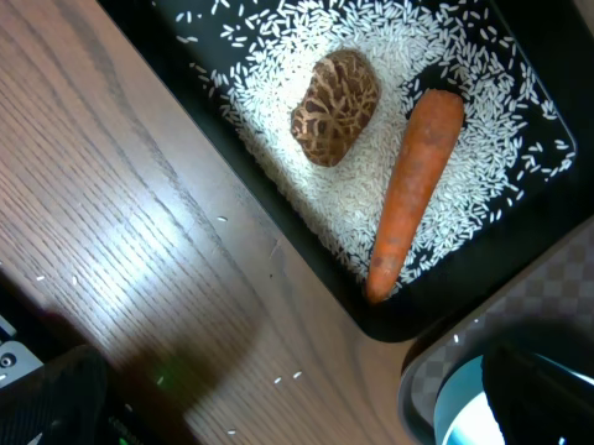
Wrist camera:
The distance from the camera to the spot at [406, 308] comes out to 25.8 cm.
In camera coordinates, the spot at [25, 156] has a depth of 24.7 cm.
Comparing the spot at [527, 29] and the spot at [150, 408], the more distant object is the spot at [150, 408].
